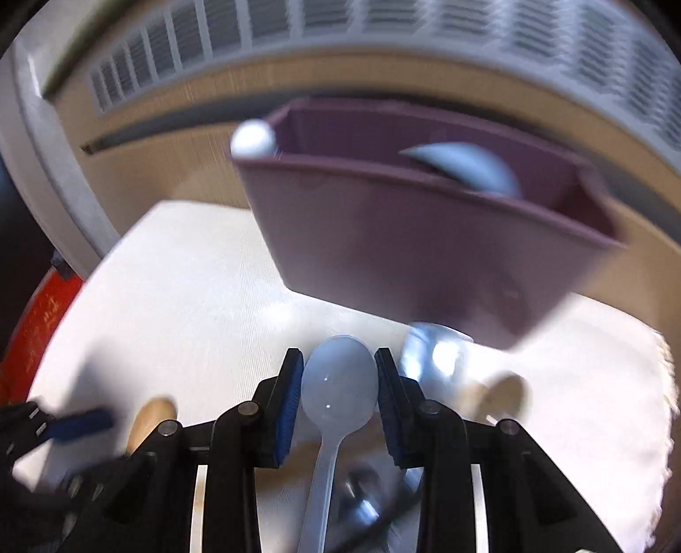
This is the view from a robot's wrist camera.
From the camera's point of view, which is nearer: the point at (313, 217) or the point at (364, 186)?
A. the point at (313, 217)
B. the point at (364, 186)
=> B
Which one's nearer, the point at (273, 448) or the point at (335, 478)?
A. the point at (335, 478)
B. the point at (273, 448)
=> B
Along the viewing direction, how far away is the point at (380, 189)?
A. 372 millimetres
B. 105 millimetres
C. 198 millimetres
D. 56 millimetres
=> B
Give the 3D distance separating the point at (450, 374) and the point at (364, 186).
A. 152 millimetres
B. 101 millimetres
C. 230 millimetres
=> B
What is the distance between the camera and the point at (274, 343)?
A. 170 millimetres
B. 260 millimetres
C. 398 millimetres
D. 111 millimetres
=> A
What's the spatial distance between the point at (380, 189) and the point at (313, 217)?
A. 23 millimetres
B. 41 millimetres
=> B
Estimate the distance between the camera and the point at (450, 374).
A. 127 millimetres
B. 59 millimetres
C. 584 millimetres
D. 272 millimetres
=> A
